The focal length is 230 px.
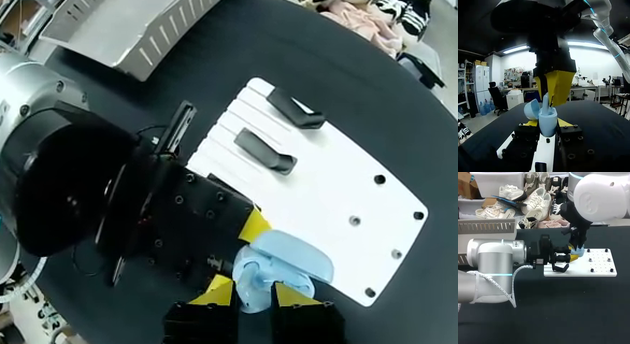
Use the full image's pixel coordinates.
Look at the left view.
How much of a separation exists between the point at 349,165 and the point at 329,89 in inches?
4.07

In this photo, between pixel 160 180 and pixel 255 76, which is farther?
pixel 255 76

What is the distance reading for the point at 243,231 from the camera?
12.2 centimetres

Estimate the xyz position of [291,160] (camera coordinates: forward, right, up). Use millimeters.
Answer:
(217, 60, 12)

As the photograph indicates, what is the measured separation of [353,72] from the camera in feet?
0.86

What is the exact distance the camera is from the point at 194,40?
0.987 ft

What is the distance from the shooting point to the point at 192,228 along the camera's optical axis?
0.424ft

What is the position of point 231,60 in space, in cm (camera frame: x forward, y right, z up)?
(28.7, 0.0, 15.4)

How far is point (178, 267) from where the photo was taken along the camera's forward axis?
0.13 meters

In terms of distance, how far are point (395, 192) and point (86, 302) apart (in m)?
0.50

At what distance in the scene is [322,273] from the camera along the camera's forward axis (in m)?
0.10

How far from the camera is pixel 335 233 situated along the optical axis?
9.22 inches

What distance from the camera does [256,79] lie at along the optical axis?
0.887 feet

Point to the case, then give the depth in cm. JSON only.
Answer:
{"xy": [279, 264], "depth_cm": 10.5}

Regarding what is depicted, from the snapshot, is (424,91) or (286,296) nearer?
(286,296)

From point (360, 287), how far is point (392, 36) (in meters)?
0.63

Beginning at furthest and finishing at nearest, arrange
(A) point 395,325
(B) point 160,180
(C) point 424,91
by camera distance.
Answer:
(C) point 424,91 → (A) point 395,325 → (B) point 160,180

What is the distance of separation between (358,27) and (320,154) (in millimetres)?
464
